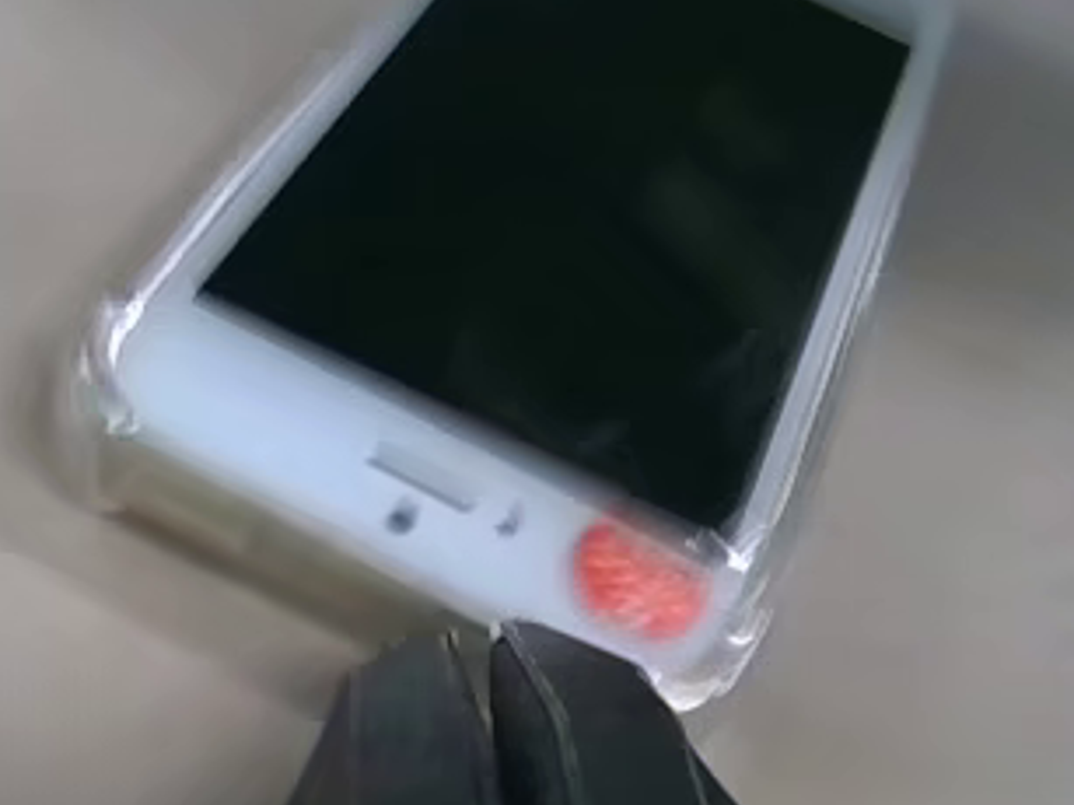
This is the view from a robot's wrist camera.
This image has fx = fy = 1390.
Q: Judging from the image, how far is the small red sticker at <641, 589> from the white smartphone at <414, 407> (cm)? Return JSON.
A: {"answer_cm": 2.5}
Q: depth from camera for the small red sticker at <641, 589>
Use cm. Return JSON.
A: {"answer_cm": 11.3}
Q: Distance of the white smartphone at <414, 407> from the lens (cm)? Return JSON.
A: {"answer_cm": 11.9}
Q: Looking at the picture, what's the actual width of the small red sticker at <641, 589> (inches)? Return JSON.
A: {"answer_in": 0.4}
